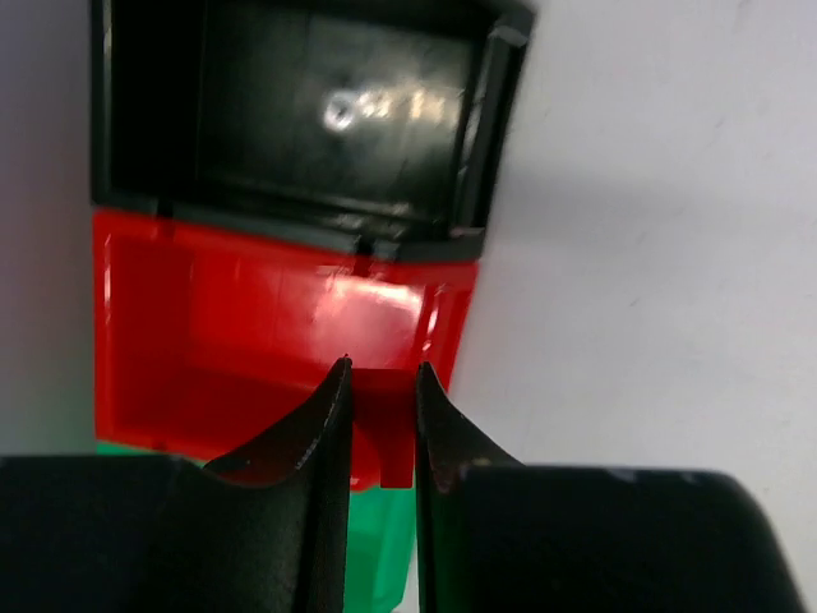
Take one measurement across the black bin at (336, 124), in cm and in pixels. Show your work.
Actual size ≈ 18.2 cm
Opposite edges: (95, 130), (504, 130)
Apparent size = 504 - 95 = 409 px
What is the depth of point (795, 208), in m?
0.273
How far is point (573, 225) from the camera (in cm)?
28.5
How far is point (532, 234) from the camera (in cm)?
28.8
